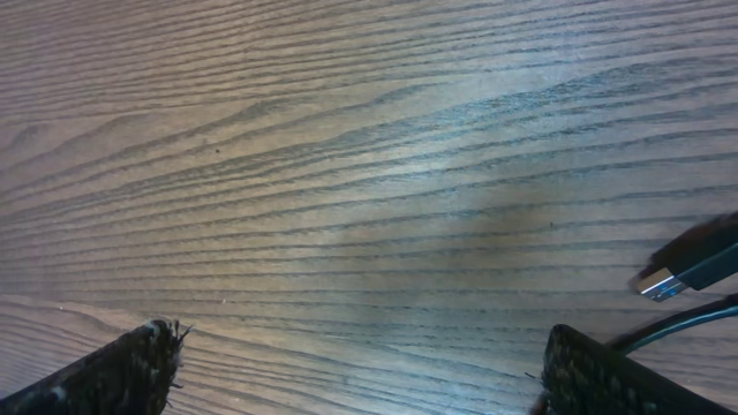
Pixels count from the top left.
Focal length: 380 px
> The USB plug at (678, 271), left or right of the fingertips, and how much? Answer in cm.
10.9 cm to the right
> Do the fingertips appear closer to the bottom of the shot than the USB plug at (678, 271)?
yes
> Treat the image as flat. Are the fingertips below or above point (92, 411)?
above
